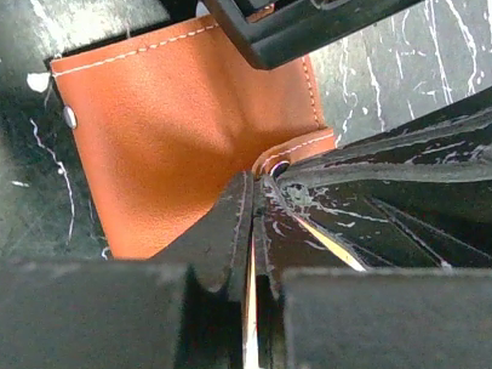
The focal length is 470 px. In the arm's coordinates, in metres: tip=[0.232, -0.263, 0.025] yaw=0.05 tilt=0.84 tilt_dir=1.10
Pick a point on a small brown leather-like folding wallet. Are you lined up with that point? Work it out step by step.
Small brown leather-like folding wallet: at (176, 114)
Where the gripper would land if lowered vertically: (226, 172)
Gap right in the picture ≈ -0.023 m
Gap up in the picture ≈ 0.024 m
Picture right, in the arm's axes = (cos(yaw), sin(yaw)) = (cos(0.05), sin(0.05)) = (0.999, 0.050)
Picture up, in the arm's axes = (-sin(yaw), cos(yaw)) = (-0.050, 0.999)
Move = gap right · picture right + gap up · picture up = -0.023 · (0.999, 0.050) + 0.024 · (-0.050, 0.999) = (-0.024, 0.023) m
Target = tip + move = (0.232, -0.263) + (-0.024, 0.023) = (0.208, -0.240) m
Length of the move = √((-0.024)² + 0.023²) = 0.033 m
Lined up (within 0.02 m)? 0.033 ≥ 0.02, so no
